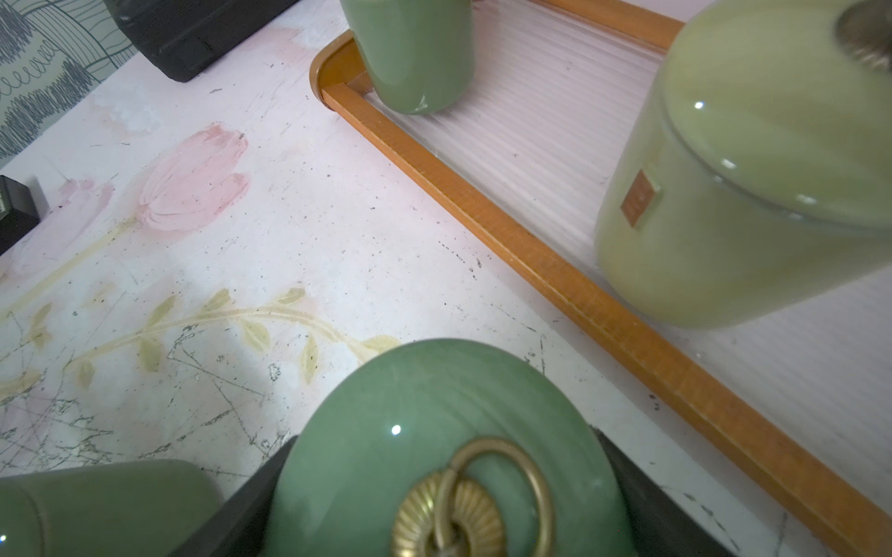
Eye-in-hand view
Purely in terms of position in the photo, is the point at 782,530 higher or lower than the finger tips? The point at 782,530 is lower in the photo.
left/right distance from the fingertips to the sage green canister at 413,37 1.7 cm left, approximately.
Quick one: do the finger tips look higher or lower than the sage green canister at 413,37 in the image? In the image, the finger tips appear lower than the sage green canister at 413,37.
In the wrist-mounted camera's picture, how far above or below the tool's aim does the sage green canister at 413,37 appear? Shift 11.9 cm up to line up.
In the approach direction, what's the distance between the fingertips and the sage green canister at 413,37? Looks like 14.3 cm.
